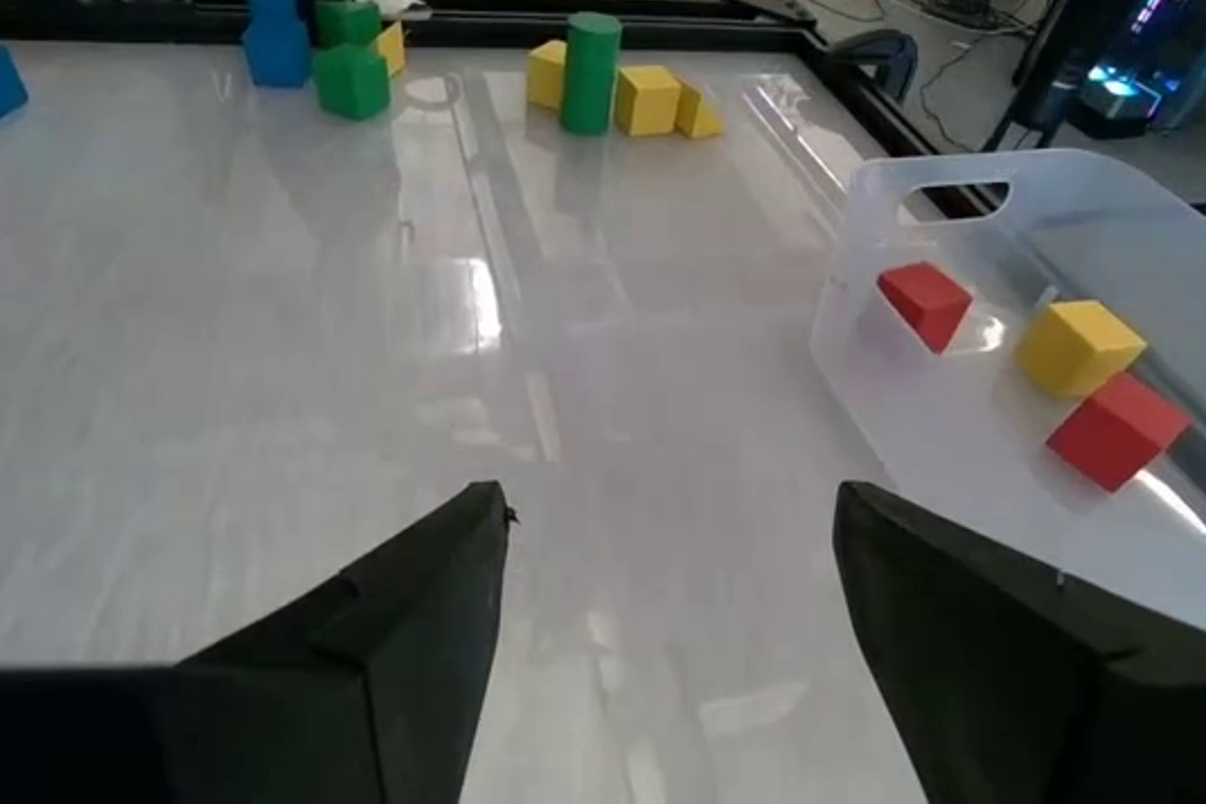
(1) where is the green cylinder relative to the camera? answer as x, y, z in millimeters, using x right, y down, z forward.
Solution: (-1, -203, 415)
